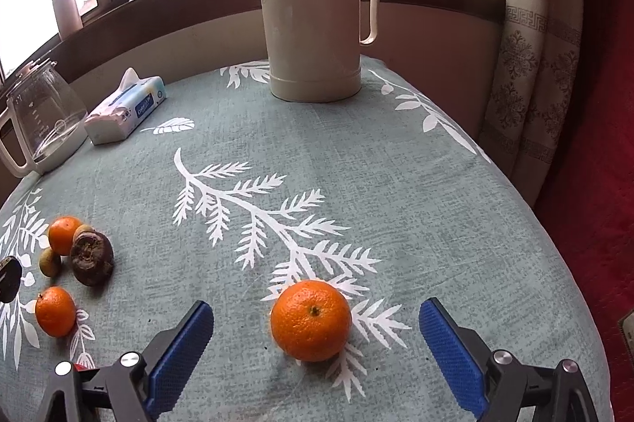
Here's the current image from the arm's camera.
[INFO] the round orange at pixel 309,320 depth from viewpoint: 11.4 cm
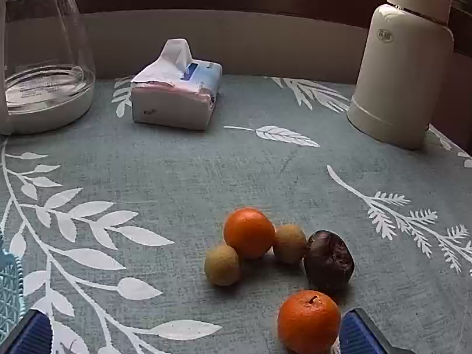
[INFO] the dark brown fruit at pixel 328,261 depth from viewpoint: 23.0 cm
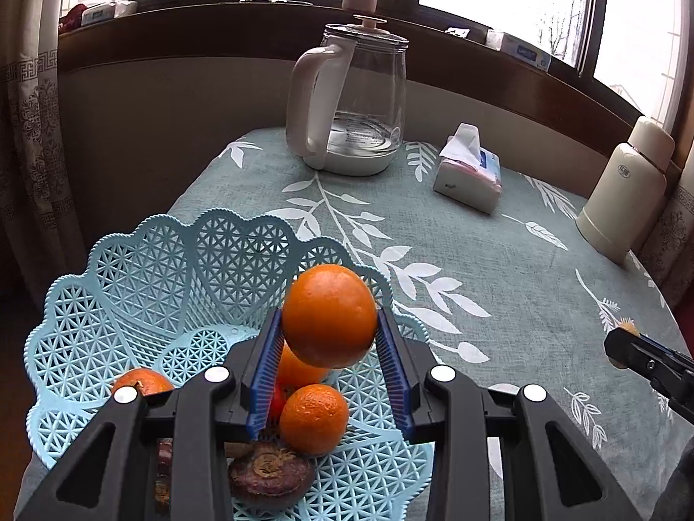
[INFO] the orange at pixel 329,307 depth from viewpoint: 10.6 cm
